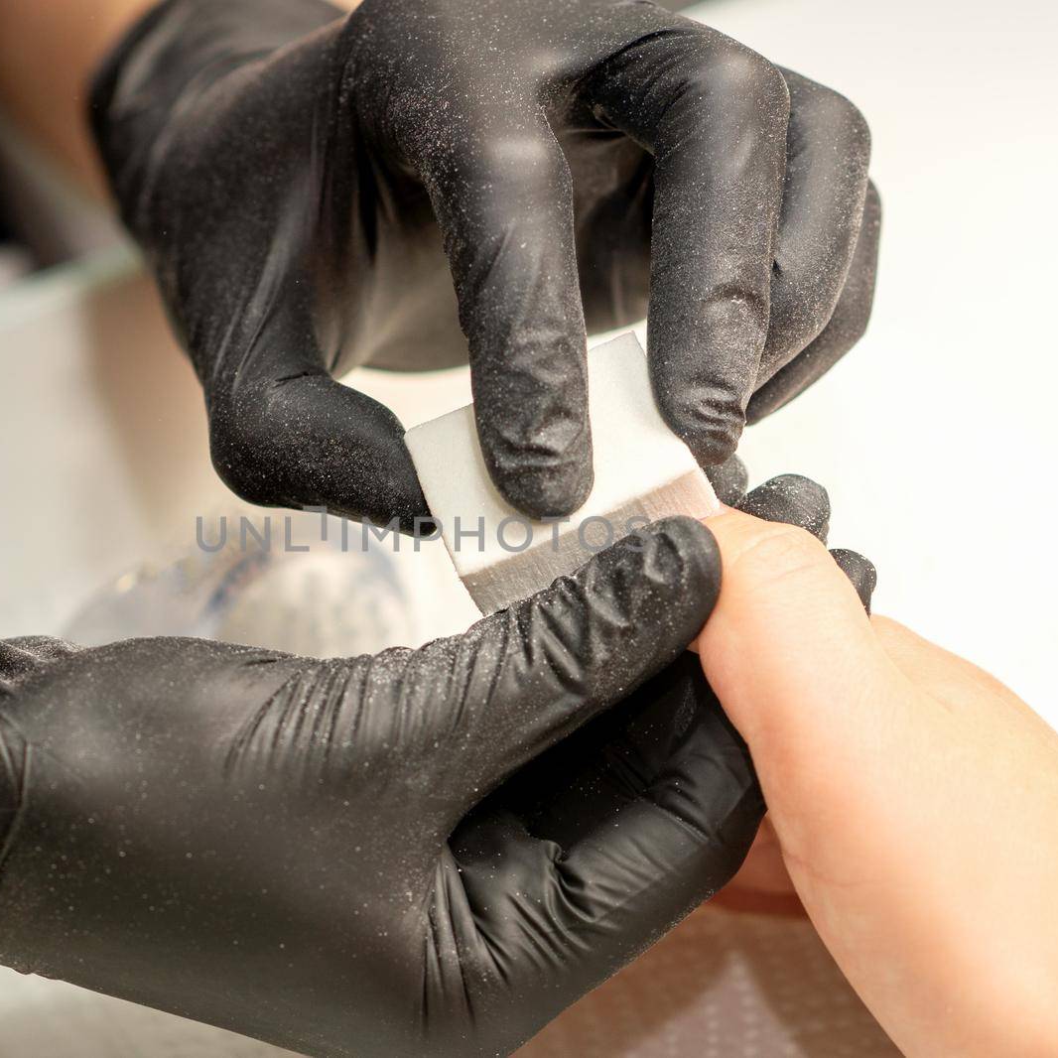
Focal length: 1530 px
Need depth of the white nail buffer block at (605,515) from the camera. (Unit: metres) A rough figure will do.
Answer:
The camera is 0.22 metres from the white nail buffer block at (605,515).
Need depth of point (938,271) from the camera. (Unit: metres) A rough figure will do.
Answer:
The camera is 0.29 metres from point (938,271).
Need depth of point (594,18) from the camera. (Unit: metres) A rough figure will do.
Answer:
The camera is 0.25 metres from point (594,18).
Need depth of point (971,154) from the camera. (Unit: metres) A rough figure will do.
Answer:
The camera is 0.31 metres from point (971,154).
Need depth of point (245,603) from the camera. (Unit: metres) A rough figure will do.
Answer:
The camera is 0.30 metres from point (245,603).
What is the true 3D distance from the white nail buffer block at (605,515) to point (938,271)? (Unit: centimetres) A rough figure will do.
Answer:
~11 centimetres
